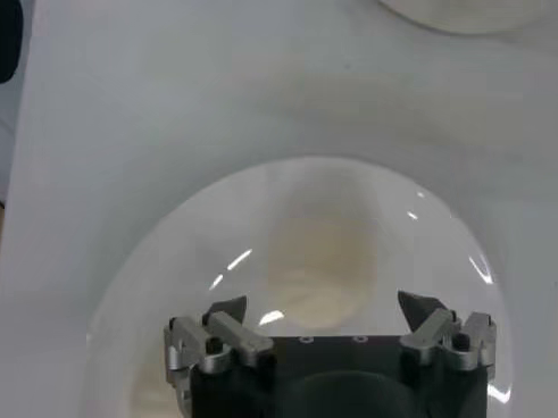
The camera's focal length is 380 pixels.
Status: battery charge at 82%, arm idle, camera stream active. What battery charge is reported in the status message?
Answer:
82%
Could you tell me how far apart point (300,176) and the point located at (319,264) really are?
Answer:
That's roughly 6.7cm.
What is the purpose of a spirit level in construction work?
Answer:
A spirit level is used to check whether a surface is truly horizontal or vertical.
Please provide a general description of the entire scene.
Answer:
A glossy, white, round dish-like object rests on a pale surface, with bright reflections along its rim and a blurry cream-coloured patch near its middle. A black and grey mechanical device extends into view from the bottom edge. Part of another pale, rounded object is visible at the upper right.
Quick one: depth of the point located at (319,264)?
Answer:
27.8cm.
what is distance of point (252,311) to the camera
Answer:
Somewhere near 27.1cm.
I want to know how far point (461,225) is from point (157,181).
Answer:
It's about 23.0cm.
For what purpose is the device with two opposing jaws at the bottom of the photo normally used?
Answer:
It is normally used to grasp and hold objects.
